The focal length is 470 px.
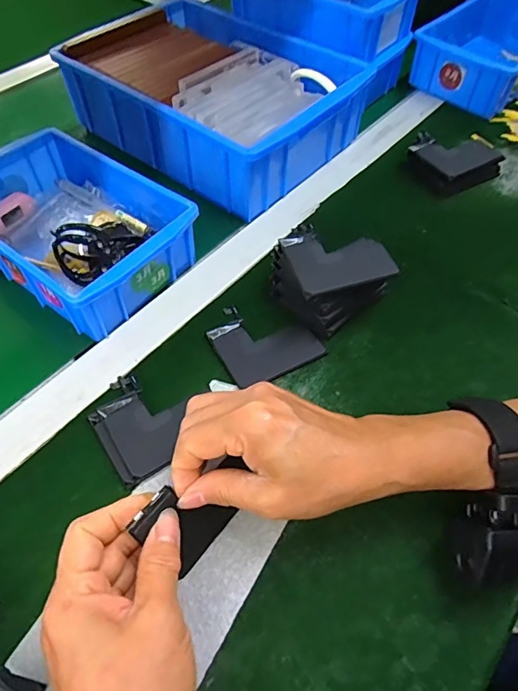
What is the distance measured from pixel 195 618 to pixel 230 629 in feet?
0.068

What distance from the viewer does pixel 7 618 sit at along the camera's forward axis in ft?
0.881

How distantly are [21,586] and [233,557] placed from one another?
0.126 m

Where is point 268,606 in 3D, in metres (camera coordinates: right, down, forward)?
(0.006, 0.153, 0.276)

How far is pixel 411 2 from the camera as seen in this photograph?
0.521m

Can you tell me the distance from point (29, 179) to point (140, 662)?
0.428m

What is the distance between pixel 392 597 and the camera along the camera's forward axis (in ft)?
0.910

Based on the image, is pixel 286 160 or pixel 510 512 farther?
pixel 286 160

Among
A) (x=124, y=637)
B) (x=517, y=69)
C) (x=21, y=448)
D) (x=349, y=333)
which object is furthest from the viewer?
(x=517, y=69)

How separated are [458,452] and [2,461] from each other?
0.297 m

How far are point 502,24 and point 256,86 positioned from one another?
0.440 metres

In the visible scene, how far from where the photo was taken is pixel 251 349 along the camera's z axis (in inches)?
14.87

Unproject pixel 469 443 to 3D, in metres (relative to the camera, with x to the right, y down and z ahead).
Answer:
(0.117, 0.055, 0.262)

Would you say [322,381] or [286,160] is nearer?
[322,381]

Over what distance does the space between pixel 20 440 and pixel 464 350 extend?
1.131 feet

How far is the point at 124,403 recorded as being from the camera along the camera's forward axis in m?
0.343

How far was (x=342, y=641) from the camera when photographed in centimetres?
26.6

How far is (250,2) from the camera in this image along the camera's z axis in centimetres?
54.1

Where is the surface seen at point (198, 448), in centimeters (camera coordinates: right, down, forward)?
(-3.2, 5.4, 24.9)

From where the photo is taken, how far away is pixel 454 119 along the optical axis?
579 mm

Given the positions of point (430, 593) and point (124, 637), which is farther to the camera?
point (430, 593)

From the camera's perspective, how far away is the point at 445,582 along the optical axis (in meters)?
0.282

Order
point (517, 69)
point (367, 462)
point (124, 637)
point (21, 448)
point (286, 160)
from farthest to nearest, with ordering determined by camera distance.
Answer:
1. point (517, 69)
2. point (286, 160)
3. point (21, 448)
4. point (367, 462)
5. point (124, 637)
